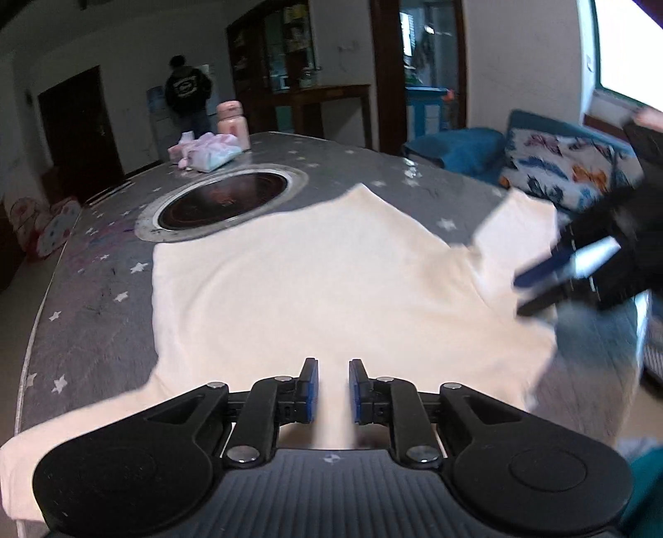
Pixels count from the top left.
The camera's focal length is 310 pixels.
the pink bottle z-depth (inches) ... 27.7
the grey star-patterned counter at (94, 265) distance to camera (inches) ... 14.3
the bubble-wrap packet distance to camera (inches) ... no bubble-wrap packet visible
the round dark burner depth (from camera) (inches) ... 18.9
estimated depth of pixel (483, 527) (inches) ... 1.5
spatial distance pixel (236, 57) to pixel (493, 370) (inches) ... 206.7
